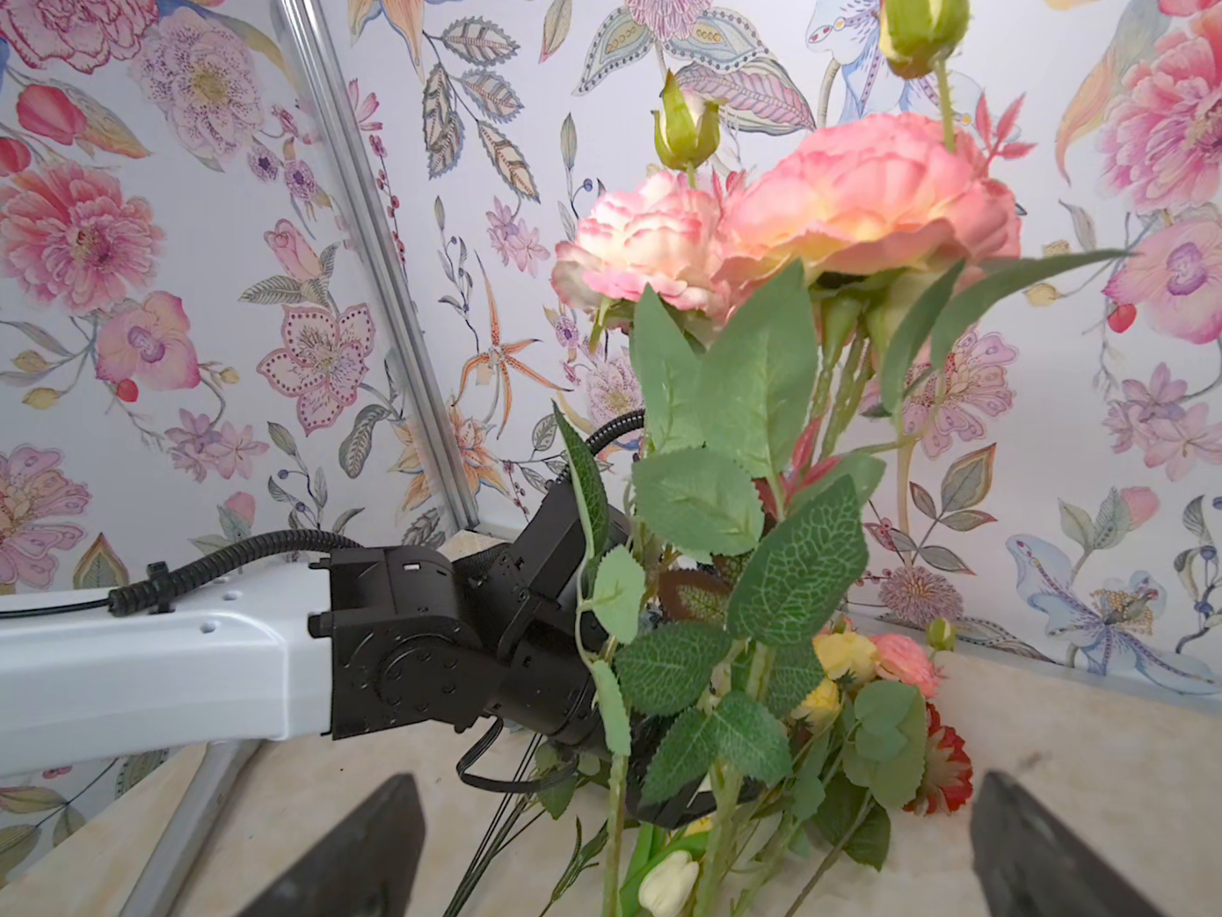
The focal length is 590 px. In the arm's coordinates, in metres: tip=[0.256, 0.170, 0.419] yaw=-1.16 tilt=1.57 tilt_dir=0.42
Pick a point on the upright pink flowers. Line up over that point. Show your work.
Upright pink flowers: at (867, 192)
Where the gripper would land: below the picture
Gap right in the picture ≈ 0.051 m
Gap up in the picture ≈ 0.102 m
Picture right, in the arm's axes = (cos(yaw), sin(yaw)) = (cos(-1.16), sin(-1.16)) = (0.399, -0.917)
Picture up, in the arm's axes = (-sin(yaw), cos(yaw)) = (0.917, 0.399)
Move = gap right × picture right + gap up × picture up = 0.051 × (0.399, -0.917) + 0.102 × (0.917, 0.399) = (0.114, -0.006) m
Goal = tip + move = (0.256, 0.170) + (0.114, -0.006) = (0.370, 0.164) m
Distance to move = √(0.114² + (-0.006)²) = 0.114 m
Lined up before the move (within 0.02 m)? 0.114 ≥ 0.02, so no
